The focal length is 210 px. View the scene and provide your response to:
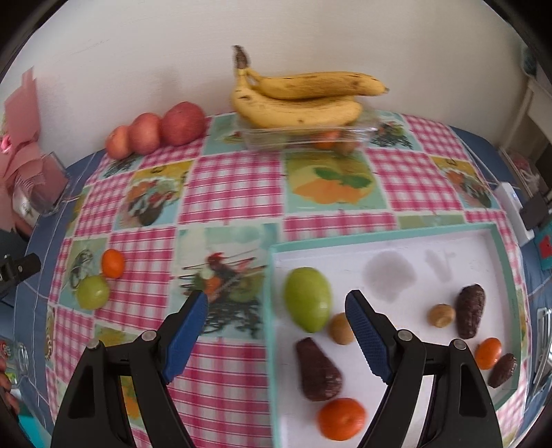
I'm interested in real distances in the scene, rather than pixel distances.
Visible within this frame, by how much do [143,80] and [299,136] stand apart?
339 mm

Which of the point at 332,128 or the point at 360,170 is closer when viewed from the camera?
the point at 332,128

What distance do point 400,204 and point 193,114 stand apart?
1.051 ft

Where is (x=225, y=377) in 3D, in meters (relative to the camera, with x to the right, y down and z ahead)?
(-0.043, 0.124, 0.153)

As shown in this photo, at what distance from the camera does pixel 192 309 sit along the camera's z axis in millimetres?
90

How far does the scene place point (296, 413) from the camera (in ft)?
0.430

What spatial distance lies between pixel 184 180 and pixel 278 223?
0.485 ft

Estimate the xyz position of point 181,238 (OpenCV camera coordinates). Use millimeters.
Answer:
(-104, 2, 220)

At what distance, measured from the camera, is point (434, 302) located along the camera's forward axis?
0.520 ft

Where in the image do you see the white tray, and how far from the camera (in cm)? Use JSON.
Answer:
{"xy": [407, 248], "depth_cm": 18.7}

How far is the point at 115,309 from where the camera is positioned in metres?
0.187

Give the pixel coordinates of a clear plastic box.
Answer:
[311, 138]

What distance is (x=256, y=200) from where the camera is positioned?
9.02 inches

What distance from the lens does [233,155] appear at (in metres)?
0.282

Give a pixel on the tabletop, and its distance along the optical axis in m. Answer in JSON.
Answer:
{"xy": [238, 186], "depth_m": 0.243}

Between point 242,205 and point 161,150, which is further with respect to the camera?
point 161,150

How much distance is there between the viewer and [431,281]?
16.8 centimetres

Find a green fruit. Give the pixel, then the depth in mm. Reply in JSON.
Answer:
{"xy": [307, 299], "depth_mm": 149}

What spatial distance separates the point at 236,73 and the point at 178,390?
361 millimetres

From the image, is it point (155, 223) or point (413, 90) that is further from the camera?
point (413, 90)

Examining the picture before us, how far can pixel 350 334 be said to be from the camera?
0.144 m
